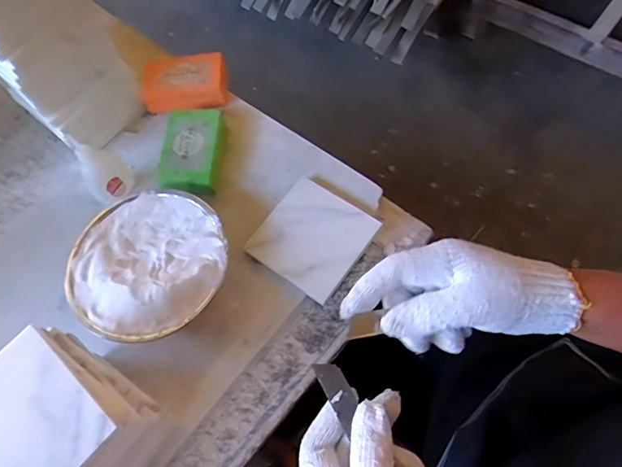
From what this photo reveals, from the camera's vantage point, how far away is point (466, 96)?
5.343 ft

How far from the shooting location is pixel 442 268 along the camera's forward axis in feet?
1.08

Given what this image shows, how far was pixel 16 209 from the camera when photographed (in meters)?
0.55

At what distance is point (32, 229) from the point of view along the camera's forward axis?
532mm

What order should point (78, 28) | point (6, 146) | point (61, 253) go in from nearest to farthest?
point (78, 28)
point (61, 253)
point (6, 146)

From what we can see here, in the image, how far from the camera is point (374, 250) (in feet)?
1.57

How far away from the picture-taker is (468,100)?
1.61m

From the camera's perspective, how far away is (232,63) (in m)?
1.80

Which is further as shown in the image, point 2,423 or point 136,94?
point 136,94

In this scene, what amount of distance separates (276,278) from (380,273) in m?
0.15

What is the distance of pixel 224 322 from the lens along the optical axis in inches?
17.67

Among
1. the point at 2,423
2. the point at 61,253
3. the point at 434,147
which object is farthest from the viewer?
the point at 434,147

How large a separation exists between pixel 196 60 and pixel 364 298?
14.98 inches

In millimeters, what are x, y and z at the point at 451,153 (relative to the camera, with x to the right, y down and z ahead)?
(463, -263, 1551)

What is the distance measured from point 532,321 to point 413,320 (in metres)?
0.08

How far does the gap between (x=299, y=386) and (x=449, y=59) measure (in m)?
1.52

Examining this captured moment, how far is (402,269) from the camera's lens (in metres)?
0.34

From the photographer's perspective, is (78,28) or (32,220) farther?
(32,220)

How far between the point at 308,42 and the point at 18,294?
4.606 feet

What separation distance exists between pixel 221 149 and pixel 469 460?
1.323ft

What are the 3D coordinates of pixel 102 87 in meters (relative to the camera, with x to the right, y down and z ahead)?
(-0.222, -0.155, 0.506)

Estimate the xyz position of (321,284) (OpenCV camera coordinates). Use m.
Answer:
(0.010, 0.049, 0.456)

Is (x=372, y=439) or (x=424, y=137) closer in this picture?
(x=372, y=439)
